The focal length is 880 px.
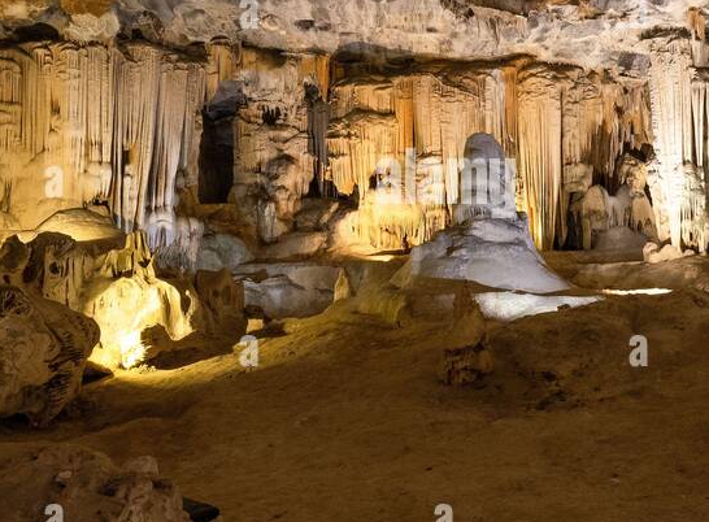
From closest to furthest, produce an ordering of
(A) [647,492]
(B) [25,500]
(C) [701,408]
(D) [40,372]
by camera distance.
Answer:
(B) [25,500] → (A) [647,492] → (C) [701,408] → (D) [40,372]

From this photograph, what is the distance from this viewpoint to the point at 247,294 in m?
17.9

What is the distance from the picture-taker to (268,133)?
21749 millimetres

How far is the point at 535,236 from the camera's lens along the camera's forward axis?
20540mm

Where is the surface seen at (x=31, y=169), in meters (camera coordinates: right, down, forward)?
(-6.67, -1.93, 19.22)

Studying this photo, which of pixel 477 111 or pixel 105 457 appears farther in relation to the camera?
pixel 477 111

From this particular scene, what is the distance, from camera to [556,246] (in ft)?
68.7

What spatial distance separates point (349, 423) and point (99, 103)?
40.8 feet

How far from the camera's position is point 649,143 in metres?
21.5

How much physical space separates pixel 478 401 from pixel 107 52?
13323 millimetres

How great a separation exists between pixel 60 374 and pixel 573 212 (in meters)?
13.8

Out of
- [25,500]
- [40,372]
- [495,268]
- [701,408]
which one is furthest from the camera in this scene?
[495,268]

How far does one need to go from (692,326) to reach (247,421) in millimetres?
5263

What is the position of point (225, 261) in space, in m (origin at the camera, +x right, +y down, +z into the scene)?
(-2.74, 0.00, 19.58)

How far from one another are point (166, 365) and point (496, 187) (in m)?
7.14

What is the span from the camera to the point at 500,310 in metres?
12.4

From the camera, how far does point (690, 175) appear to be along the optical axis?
18408 millimetres

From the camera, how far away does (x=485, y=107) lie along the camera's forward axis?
68.2 ft

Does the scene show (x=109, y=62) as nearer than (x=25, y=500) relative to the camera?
No

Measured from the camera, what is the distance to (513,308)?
489 inches

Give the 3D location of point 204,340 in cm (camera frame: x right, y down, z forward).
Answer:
(-241, 131, 1488)

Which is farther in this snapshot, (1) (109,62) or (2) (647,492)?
(1) (109,62)

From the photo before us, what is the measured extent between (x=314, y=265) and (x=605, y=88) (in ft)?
28.1
